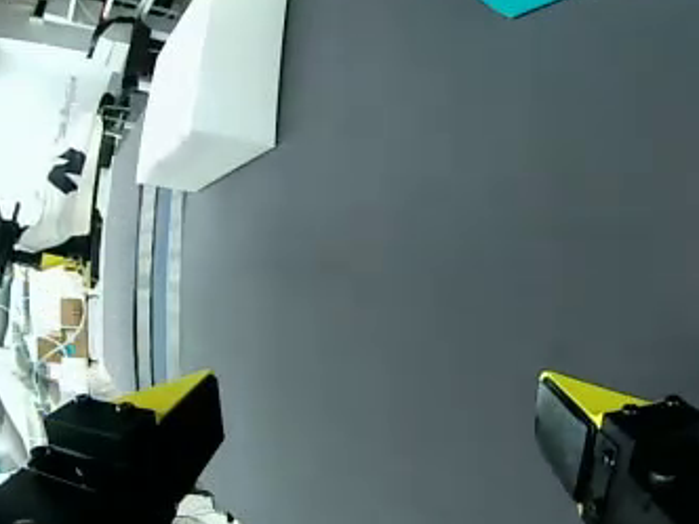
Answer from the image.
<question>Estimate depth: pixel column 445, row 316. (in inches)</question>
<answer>15.1 inches</answer>
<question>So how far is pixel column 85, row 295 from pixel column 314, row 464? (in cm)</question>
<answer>422.2 centimeters</answer>
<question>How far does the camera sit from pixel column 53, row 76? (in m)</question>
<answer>3.615 meters</answer>
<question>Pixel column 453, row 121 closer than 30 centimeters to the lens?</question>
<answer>No</answer>
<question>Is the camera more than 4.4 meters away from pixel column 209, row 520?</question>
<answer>No</answer>
